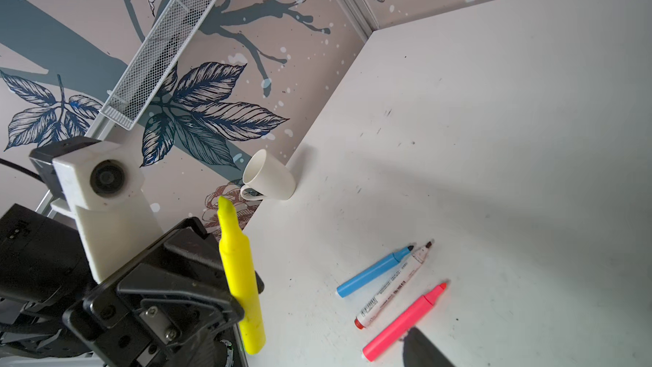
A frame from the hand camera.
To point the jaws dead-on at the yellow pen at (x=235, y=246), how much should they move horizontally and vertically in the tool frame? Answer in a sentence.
Correction is 3.5 cm to the left and 1.7 cm up.
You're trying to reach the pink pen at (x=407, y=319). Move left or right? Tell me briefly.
Right, judging by the image.
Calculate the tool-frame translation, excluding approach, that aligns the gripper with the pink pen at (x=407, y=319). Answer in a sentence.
The sideways and vertical offset from the gripper's axis to the pink pen at (x=407, y=319) is 10.9 cm to the right and 14.1 cm down.
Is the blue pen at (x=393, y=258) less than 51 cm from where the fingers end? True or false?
true
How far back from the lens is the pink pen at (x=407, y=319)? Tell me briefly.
Close to 27.0 cm.
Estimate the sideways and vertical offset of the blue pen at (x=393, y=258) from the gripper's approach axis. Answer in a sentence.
The alignment correction needed for the blue pen at (x=393, y=258) in the end effector's frame is 10.7 cm to the right and 11.3 cm down.
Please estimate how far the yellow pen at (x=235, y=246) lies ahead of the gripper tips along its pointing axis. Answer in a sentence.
It's 3.3 cm.
